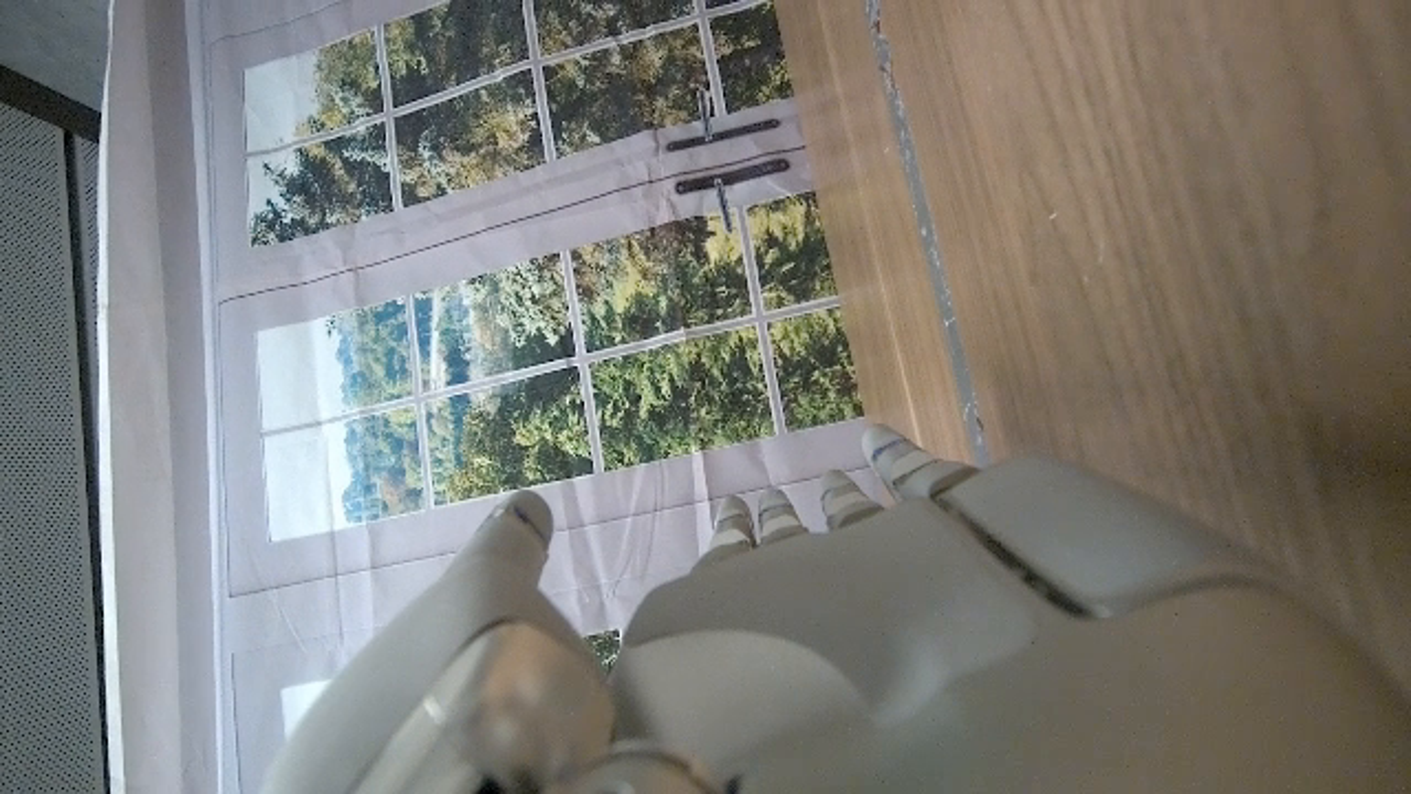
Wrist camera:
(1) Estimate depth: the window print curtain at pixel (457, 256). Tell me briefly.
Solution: Looks like 58.3 centimeters.
